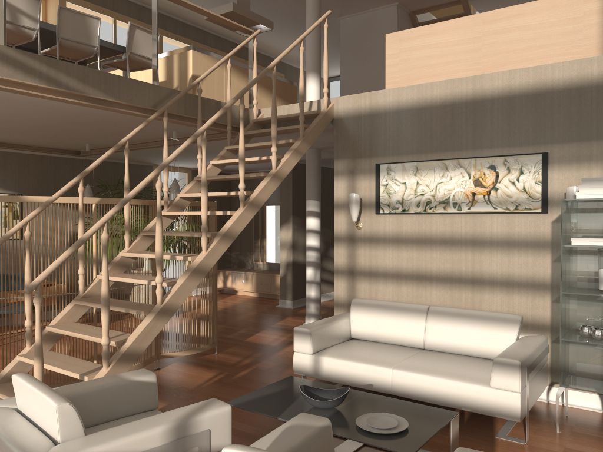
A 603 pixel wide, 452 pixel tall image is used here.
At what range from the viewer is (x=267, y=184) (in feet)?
14.6

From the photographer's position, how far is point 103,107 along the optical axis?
4.41m

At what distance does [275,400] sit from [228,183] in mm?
7658

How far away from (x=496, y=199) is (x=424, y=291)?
1050 millimetres

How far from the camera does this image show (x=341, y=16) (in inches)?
370

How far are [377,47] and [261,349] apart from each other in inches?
228

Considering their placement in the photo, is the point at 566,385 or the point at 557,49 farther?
the point at 557,49

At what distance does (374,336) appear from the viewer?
4524 millimetres

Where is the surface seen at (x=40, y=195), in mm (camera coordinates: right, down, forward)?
(-3734, -442, 7466)

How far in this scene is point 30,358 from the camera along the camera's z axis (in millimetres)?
3588

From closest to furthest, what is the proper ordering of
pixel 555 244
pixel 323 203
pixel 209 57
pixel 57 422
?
pixel 57 422 < pixel 555 244 < pixel 209 57 < pixel 323 203

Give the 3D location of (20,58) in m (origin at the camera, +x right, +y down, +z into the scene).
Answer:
(-2.05, -1.22, 3.81)

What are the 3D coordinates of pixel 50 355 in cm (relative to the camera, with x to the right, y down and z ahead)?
(-177, 91, 368)

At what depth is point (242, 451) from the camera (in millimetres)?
1650

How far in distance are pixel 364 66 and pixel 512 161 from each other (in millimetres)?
5435

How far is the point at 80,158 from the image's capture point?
26.0ft

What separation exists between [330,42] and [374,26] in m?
1.87

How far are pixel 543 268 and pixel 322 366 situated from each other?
1942mm

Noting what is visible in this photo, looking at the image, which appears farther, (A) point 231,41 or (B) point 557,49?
(A) point 231,41

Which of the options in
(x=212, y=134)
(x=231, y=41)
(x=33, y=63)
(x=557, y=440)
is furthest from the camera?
(x=231, y=41)

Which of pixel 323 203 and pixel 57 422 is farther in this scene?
pixel 323 203

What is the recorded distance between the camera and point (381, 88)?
903 cm

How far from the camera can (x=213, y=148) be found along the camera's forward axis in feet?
23.0
